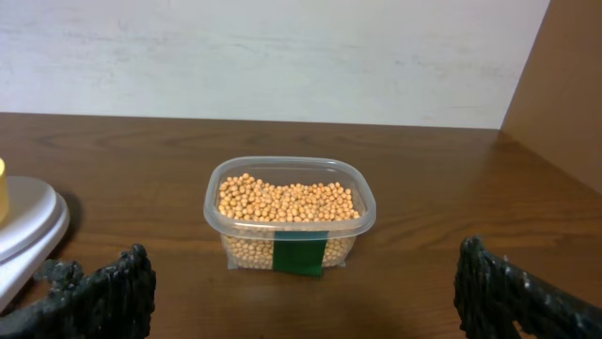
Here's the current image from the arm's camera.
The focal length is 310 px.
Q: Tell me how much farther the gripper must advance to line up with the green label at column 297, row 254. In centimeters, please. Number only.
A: 14.8
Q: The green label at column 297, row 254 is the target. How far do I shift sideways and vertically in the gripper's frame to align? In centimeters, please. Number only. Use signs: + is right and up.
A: (-0.1, -11.6)
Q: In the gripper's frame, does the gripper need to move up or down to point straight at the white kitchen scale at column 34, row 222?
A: down
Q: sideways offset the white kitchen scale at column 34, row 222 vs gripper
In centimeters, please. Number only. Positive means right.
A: -24.4
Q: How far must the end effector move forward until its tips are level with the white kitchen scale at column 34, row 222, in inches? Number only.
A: 6.2
